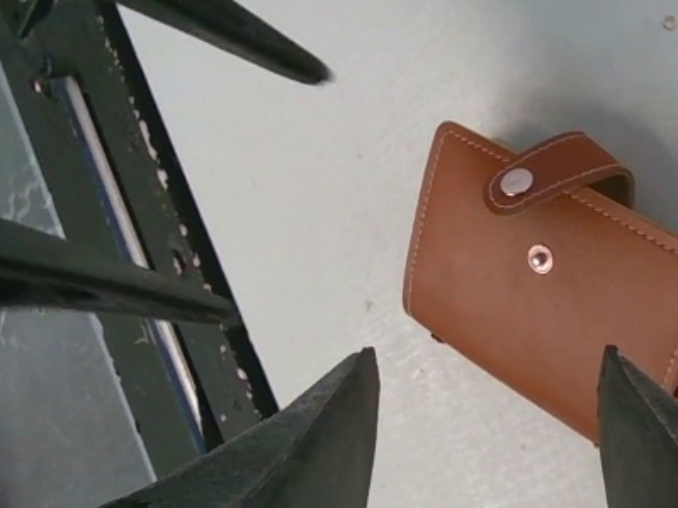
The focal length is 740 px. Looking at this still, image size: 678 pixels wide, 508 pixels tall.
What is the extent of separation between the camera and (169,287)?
6.92 inches

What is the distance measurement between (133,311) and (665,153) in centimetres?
14.8

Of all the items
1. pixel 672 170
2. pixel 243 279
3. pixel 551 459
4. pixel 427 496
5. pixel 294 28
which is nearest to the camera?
pixel 672 170

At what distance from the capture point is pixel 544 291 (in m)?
0.21

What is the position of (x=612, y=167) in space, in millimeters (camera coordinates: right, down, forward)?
(77, -25, 197)

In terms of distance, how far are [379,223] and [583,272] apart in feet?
0.36

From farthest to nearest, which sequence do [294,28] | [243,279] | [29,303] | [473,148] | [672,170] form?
[243,279]
[294,28]
[473,148]
[672,170]
[29,303]

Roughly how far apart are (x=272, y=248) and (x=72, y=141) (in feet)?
0.60

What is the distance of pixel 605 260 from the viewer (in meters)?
0.19

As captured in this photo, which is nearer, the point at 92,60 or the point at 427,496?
the point at 427,496

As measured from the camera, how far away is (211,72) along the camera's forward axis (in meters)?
0.37

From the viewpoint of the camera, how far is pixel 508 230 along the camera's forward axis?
0.22 m

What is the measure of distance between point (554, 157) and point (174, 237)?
0.25m

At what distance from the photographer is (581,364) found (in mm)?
208

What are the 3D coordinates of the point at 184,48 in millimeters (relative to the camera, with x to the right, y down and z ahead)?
(-71, -99, 380)

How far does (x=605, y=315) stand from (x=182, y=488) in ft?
0.48

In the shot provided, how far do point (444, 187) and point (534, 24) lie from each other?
0.06 metres

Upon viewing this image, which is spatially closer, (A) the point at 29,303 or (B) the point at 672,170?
(A) the point at 29,303

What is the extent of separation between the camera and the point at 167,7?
156 mm

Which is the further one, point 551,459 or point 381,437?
point 381,437

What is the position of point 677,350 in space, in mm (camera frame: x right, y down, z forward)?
(90, 26, 182)

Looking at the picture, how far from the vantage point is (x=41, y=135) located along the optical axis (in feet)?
1.64

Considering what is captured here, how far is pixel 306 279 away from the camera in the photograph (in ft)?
1.10
